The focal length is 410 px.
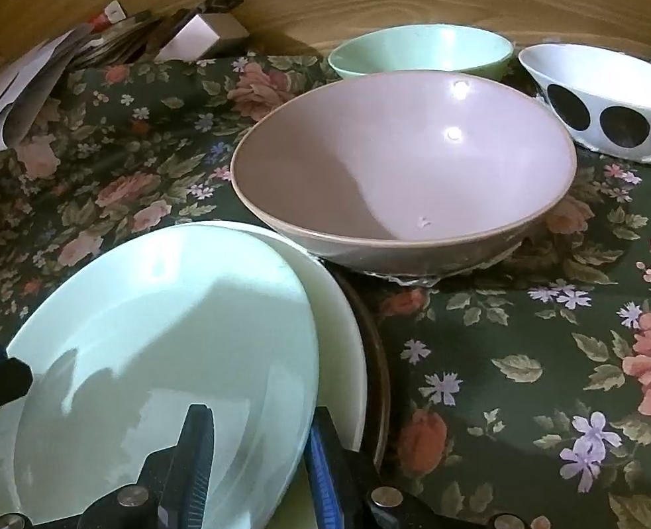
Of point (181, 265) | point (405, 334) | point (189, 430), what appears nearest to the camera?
point (189, 430)

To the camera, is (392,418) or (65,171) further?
(65,171)

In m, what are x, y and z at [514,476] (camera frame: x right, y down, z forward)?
(0.066, 0.066, 0.111)

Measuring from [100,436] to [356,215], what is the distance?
166mm

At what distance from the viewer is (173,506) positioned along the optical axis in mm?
67

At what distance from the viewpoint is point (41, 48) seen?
30.3 centimetres

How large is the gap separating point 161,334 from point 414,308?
0.11m

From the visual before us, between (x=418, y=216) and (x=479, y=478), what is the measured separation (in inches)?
5.23

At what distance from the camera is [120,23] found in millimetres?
324

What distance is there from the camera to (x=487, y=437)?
0.12 m

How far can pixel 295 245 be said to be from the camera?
17.0cm

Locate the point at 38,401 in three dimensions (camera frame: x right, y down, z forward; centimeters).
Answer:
(-14.3, 6.7, 16.1)

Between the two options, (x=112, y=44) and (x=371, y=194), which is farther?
(x=112, y=44)

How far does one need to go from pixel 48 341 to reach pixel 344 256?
6.49 inches

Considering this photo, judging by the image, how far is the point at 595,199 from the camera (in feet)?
0.65

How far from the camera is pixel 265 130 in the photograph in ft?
0.71

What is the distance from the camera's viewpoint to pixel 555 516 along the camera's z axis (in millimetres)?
97

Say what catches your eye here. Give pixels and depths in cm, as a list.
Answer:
- cream plate [342, 337]: 13.9 cm
- dark plate [374, 359]: 13.6 cm
